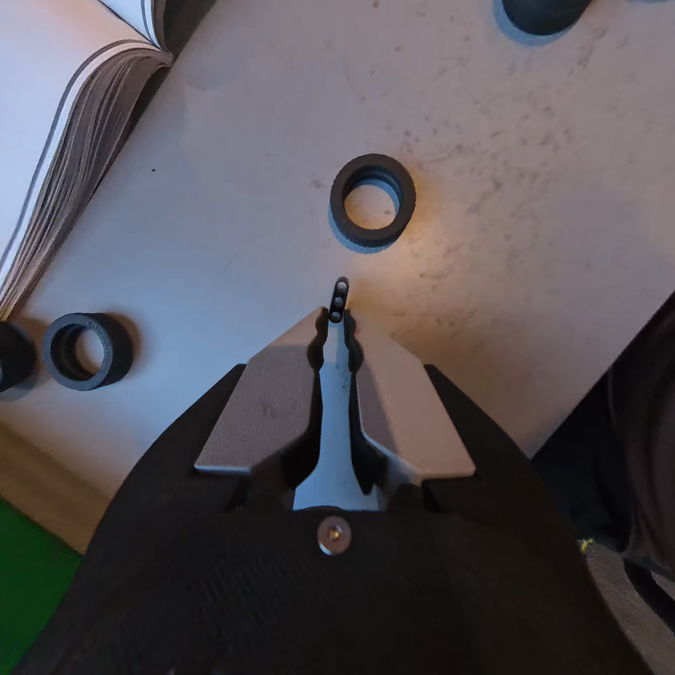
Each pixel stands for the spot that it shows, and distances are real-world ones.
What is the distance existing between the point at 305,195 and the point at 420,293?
83mm

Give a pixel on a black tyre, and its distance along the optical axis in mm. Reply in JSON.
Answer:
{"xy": [372, 203], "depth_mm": 154}

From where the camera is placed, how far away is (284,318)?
0.16 meters

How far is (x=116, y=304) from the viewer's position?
0.17 meters

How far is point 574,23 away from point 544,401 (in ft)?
0.63

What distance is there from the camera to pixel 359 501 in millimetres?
167

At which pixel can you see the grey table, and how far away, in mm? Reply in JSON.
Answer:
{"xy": [255, 153], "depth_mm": 155}

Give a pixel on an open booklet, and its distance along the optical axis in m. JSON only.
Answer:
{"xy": [55, 120], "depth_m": 0.132}

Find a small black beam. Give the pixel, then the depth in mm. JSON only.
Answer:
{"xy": [339, 300], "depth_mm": 149}

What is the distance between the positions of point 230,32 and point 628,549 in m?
0.51

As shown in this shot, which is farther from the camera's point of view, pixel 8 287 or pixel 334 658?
pixel 8 287

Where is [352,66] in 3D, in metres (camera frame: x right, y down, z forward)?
(0.008, -0.142, 0.149)

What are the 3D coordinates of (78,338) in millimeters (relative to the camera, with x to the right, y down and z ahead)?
(-153, 1, 168)

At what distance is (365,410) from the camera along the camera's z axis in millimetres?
79

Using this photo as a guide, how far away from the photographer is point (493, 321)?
6.11 inches

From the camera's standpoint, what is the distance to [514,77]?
0.14 metres

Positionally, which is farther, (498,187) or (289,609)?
(498,187)

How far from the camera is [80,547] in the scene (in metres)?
0.18

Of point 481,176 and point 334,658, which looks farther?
point 481,176

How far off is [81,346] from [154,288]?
0.187 ft

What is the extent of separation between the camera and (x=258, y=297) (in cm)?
16.2
